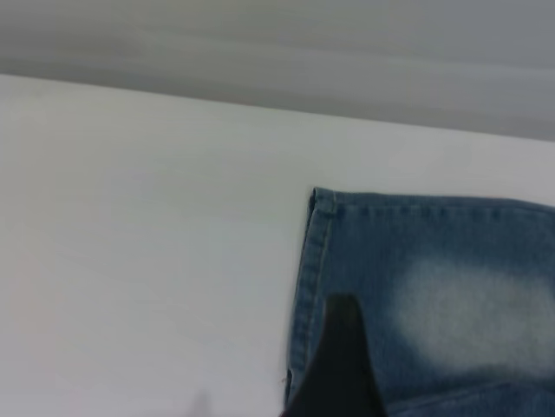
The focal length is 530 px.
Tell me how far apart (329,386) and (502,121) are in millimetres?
577

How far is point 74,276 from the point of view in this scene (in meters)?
0.424

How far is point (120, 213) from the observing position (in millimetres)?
454

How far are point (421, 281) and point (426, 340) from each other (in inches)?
1.99

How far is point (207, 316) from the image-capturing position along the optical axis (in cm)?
42.4

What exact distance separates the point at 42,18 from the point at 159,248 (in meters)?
0.243

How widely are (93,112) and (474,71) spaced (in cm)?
37.1

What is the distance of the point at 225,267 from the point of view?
0.445m

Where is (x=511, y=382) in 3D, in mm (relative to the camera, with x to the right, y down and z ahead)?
(176, 129, 413)

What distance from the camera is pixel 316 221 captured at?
47.0 centimetres

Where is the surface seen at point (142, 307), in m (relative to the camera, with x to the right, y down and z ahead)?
(-0.111, 0.072, 0.421)

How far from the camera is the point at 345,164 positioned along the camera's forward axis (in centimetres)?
50.7

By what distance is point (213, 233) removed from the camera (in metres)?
0.457

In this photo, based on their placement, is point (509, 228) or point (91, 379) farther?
point (509, 228)

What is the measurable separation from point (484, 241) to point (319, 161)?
0.166 metres

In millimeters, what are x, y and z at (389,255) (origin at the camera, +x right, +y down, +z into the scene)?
(93, 35, 464)

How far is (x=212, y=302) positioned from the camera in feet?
1.411

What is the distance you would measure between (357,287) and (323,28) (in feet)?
0.777

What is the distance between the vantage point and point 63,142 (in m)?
0.476
